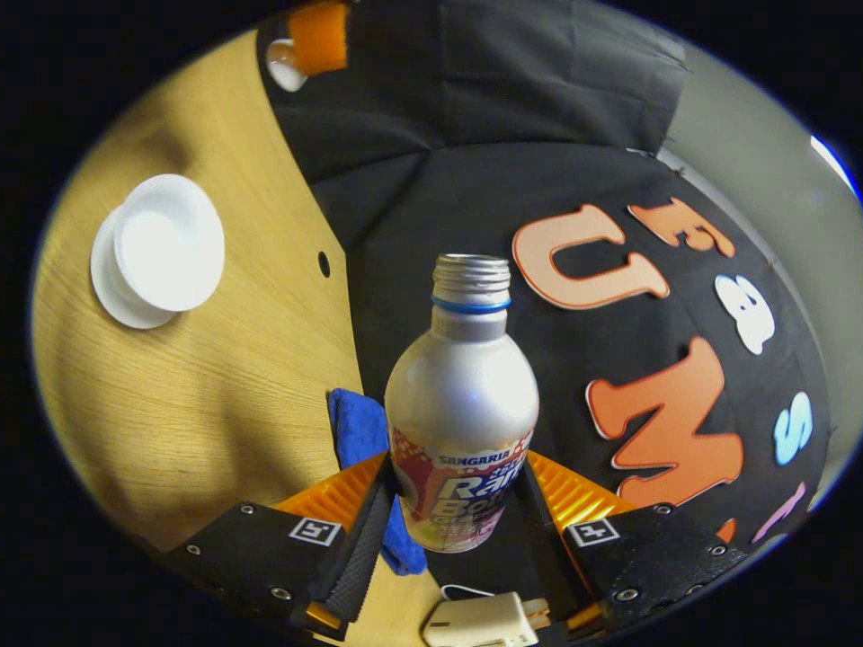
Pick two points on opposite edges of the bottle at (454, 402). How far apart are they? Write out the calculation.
Physical size ≈ 5.5 cm
Edge pixels: (386, 413), (538, 390)
Apparent size = √((538 - 386)² + (413 - 390)²) = 154 px
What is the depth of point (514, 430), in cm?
9.0
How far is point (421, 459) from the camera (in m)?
0.094
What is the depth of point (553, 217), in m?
0.570
